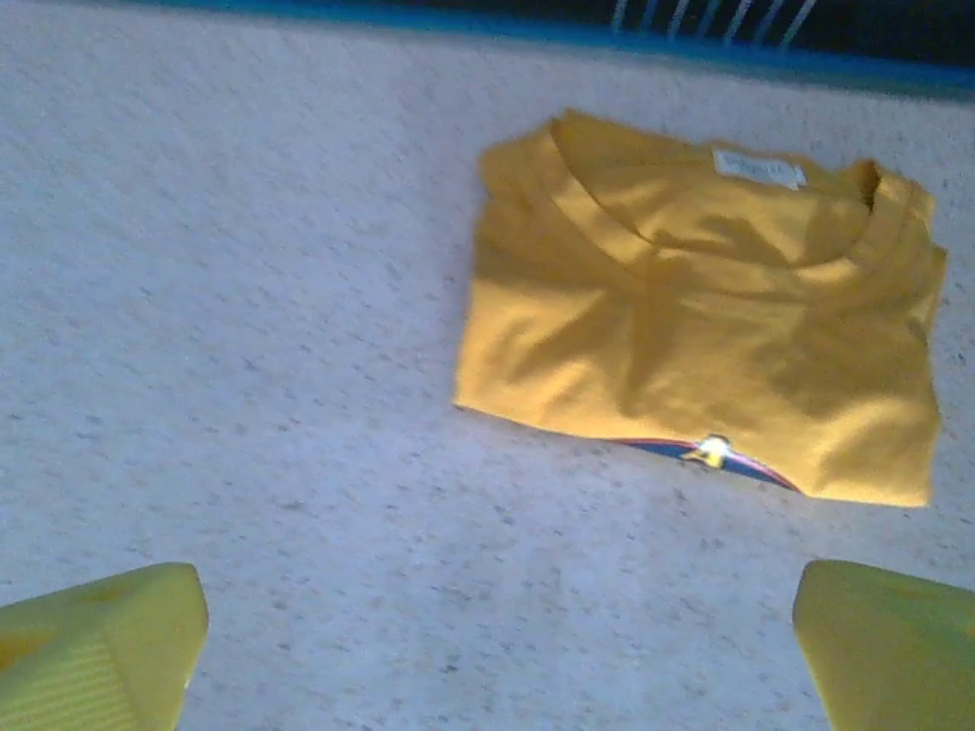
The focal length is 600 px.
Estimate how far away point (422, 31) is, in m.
0.369
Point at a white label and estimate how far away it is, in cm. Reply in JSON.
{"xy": [767, 171], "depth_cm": 28.1}
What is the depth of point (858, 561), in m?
0.283
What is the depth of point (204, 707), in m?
0.255
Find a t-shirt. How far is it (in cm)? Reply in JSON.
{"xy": [719, 305], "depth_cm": 25.7}
